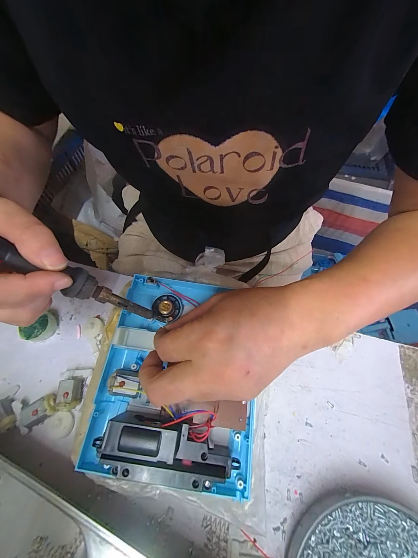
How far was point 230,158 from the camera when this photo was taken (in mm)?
173

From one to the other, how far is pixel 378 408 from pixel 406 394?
3.7 cm

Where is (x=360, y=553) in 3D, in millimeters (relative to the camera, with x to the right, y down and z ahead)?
(119, 215, 168)

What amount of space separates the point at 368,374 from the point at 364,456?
7.4 centimetres

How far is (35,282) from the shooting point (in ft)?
0.428

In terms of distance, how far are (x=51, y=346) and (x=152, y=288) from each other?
0.134 m

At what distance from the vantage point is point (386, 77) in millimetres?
128

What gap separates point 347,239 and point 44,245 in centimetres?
99.2

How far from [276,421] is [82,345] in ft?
0.717

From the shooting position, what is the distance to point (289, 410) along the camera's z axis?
21.4 centimetres

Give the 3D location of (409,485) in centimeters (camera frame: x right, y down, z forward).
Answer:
(17.8, 18.4, 19.0)

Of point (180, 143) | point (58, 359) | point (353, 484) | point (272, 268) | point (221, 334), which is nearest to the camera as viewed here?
point (221, 334)

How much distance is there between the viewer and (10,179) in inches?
8.32

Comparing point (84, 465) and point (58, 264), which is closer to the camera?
point (58, 264)

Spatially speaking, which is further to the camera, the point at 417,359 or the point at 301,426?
the point at 417,359

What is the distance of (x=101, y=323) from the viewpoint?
245mm

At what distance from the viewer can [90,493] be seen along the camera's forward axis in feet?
0.606

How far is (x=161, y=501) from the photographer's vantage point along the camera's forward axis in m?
0.184

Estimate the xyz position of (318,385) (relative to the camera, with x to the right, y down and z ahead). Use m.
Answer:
(0.115, 0.111, 0.223)

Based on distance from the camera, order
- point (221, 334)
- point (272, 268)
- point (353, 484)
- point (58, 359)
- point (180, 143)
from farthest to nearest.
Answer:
point (272, 268) > point (58, 359) > point (353, 484) > point (180, 143) > point (221, 334)

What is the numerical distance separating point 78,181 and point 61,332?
0.578 metres

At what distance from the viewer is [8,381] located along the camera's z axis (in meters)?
0.222

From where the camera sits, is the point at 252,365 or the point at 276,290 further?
the point at 276,290
